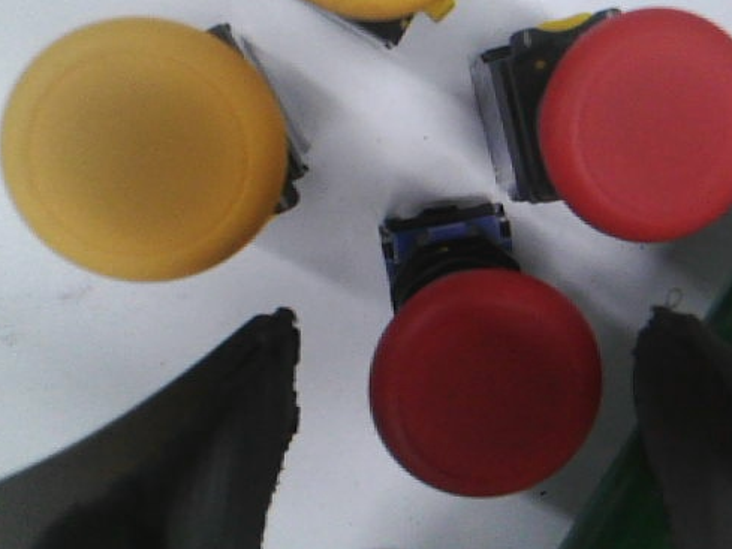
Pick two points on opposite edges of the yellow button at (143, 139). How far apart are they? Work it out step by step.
Actual size ≈ 3.7 cm
Edges: (143, 18), (143, 278)
Apparent size = 278 - 18 = 260 px
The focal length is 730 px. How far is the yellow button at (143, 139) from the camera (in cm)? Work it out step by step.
Depth = focal length * actual size / apparent size = 730 * 3.7 / 260 = 10.4 cm
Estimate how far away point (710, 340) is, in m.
0.105
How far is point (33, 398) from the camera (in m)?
0.179
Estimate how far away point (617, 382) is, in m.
0.208
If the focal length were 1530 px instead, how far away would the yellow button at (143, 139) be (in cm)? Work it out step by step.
Depth = focal length * actual size / apparent size = 1530 * 3.7 / 260 = 21.8 cm
